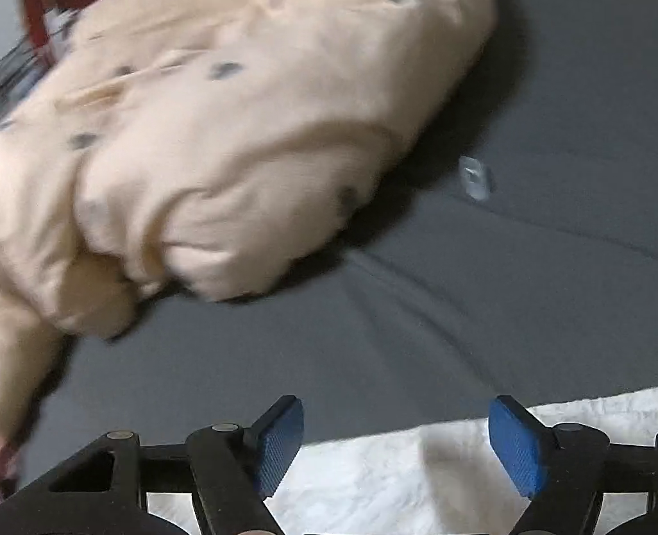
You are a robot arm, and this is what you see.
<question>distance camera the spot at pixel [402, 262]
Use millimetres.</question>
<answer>313 millimetres</answer>
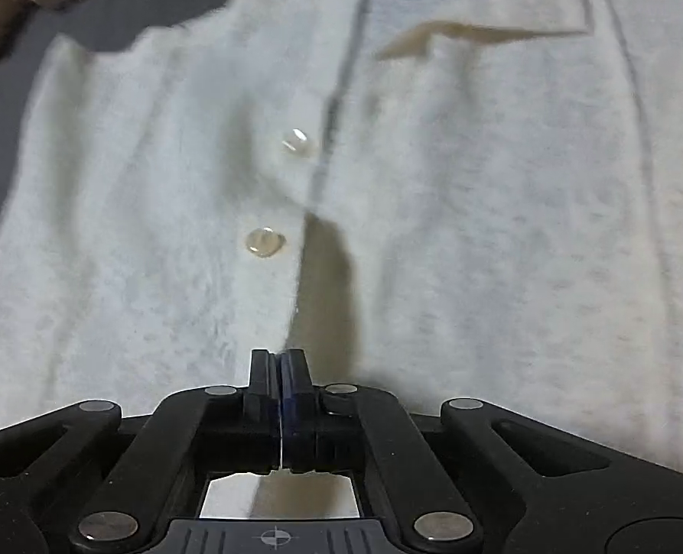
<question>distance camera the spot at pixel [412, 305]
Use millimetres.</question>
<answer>203 millimetres</answer>
